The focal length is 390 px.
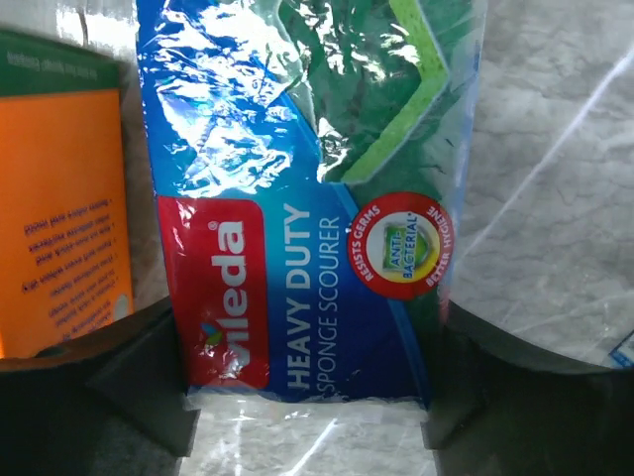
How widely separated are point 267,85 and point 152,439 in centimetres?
8.5

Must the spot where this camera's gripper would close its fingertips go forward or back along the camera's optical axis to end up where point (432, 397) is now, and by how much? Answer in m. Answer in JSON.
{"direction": "back", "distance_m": 0.052}

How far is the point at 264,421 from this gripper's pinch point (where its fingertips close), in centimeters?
8.4

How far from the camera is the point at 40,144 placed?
0.342 feet

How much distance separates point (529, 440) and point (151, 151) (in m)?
0.087

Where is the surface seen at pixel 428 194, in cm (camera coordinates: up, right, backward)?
(0.8, 2.1, -7.9)

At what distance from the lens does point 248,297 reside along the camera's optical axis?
0.088 meters

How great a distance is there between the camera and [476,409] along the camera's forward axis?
7.6cm

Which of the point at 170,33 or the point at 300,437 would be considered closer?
the point at 170,33

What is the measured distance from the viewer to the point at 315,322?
0.088m

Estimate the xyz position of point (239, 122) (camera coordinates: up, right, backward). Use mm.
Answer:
(23, -17, -78)

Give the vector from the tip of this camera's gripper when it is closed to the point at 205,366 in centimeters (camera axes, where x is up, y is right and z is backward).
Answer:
(-1.3, -2.4, 5.5)

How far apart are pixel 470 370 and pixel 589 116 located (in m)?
0.118

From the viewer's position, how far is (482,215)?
0.155m

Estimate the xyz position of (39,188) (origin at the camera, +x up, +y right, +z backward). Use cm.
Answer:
(1.3, -7.8, -10.5)

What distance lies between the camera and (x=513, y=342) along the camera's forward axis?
0.274 feet

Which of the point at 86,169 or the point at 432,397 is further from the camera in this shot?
the point at 86,169

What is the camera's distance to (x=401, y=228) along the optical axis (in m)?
0.081

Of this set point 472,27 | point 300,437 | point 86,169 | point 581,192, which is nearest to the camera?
point 472,27

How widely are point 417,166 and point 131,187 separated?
123 mm

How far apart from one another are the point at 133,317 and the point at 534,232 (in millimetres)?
148

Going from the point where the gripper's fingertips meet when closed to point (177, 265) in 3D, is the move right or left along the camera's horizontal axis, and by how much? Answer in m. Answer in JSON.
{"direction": "left", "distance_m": 0.028}

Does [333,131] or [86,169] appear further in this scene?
[86,169]

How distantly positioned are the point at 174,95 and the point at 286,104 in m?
0.023

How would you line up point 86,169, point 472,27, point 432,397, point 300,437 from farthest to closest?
point 300,437 → point 86,169 → point 432,397 → point 472,27

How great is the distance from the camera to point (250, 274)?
0.086 metres

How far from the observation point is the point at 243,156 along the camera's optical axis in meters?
0.080
